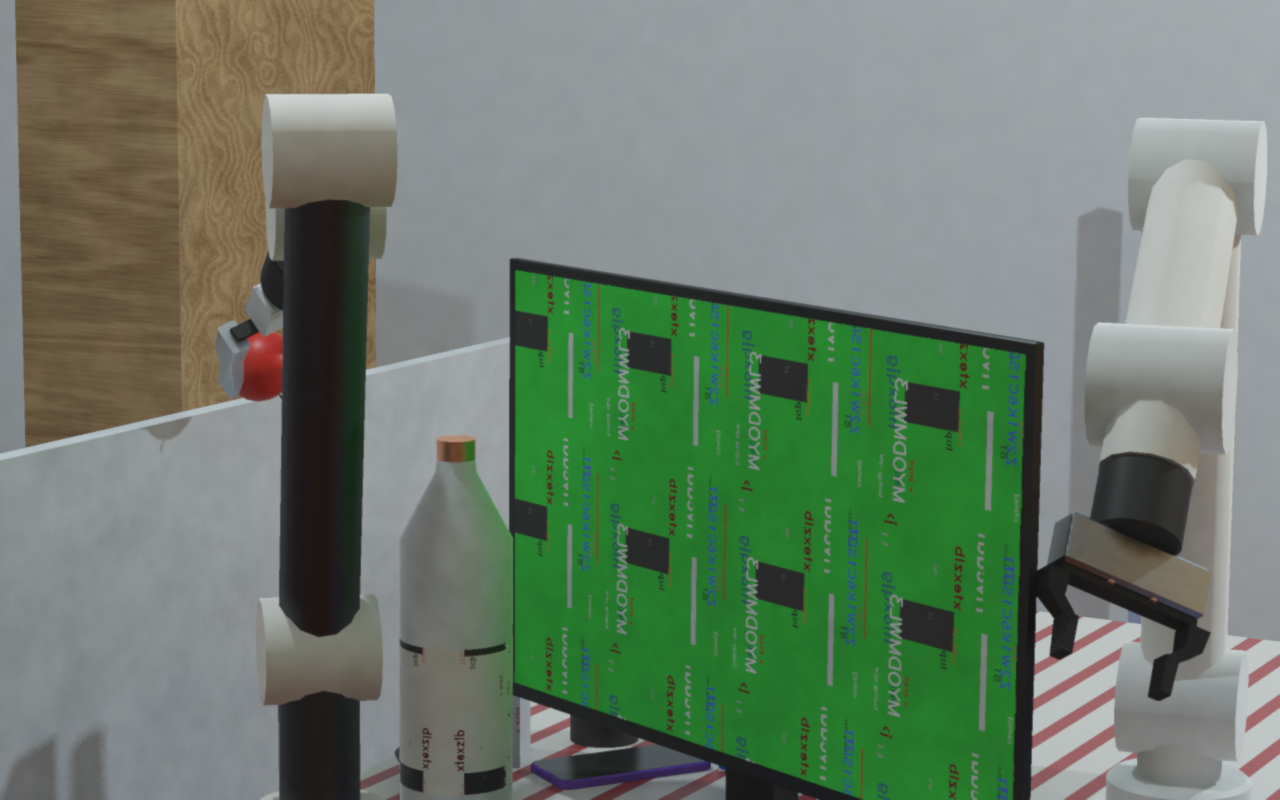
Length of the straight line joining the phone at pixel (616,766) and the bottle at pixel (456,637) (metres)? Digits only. 0.28
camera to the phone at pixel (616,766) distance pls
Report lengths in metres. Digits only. 2.58
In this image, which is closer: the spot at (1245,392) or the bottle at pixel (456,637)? bottle at pixel (456,637)
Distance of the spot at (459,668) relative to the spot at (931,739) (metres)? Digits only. 0.40
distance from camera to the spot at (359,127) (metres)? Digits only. 2.17
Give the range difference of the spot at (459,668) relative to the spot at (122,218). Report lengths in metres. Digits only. -1.26
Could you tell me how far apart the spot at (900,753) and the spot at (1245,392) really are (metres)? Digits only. 2.69
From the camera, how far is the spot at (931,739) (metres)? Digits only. 2.15
